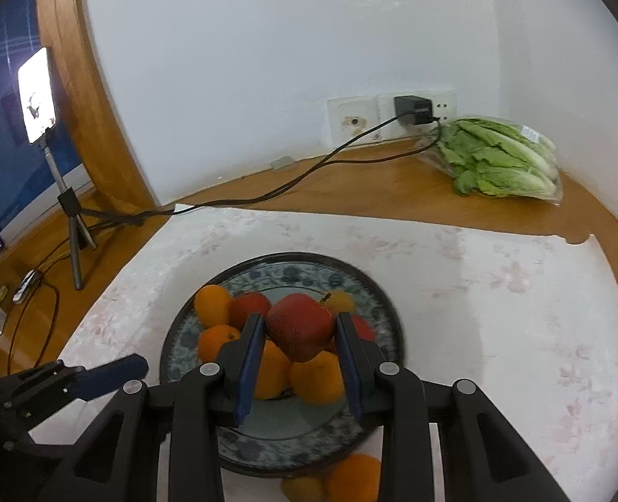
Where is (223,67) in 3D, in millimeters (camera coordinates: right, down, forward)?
(-124, -274, 304)

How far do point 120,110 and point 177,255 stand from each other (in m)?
0.27

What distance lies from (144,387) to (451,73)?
0.58 meters

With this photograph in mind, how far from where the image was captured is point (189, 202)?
0.40 meters

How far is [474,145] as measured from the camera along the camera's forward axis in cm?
28.9

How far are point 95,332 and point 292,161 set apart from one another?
38.0 centimetres

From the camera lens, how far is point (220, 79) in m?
0.32

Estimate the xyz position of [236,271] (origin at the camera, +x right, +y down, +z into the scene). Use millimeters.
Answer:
(-64, 18, 225)

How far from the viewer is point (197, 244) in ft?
0.97

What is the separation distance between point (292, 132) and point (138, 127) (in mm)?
257

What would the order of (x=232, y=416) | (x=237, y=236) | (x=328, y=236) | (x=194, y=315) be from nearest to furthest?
(x=232, y=416) → (x=194, y=315) → (x=328, y=236) → (x=237, y=236)

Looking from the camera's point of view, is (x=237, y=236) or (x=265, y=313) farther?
(x=237, y=236)

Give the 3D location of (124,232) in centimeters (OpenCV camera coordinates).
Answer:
(-32.2, -3.2, 37.5)

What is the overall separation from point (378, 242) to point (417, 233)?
0.140ft

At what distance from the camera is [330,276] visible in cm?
21.1

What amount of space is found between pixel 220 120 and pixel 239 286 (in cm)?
28.4

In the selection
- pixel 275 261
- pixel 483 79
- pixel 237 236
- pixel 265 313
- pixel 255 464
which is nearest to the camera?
pixel 255 464

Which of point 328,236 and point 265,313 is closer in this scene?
point 265,313

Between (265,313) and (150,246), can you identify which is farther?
(150,246)

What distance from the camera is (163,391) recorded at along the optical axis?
0.07 metres

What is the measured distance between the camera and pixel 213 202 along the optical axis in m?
0.36

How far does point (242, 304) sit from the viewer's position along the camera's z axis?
176 mm

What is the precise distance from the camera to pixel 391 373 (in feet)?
0.25
